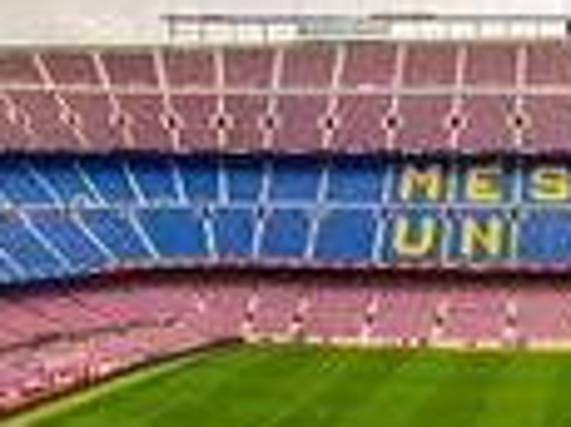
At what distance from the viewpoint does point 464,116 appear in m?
76.3

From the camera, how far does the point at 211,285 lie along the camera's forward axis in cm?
6528

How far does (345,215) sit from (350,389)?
2362 centimetres

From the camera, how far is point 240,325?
2403 inches

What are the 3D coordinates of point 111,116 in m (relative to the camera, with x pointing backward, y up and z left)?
(-75.29, 3.65, 6.40)

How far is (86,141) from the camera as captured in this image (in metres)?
73.4

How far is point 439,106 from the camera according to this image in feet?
253

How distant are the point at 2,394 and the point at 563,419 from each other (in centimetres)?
1275

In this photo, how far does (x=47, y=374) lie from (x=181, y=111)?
29415 millimetres

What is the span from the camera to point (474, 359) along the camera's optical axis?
54307mm

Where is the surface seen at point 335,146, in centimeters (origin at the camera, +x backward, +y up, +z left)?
(-7509, 258, -198)

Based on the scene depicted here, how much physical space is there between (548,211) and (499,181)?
10.7ft

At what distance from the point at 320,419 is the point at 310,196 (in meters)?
30.4

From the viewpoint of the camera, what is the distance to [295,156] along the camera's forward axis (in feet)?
245

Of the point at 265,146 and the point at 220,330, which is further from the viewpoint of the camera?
the point at 265,146

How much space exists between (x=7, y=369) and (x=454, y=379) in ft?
36.0

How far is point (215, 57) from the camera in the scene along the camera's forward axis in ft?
264

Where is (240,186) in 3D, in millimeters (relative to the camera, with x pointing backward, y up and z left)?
(-72229, 996, 1535)

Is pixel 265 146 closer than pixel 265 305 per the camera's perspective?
No

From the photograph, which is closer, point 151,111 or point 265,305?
point 265,305

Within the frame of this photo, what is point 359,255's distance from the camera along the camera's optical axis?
6721 centimetres
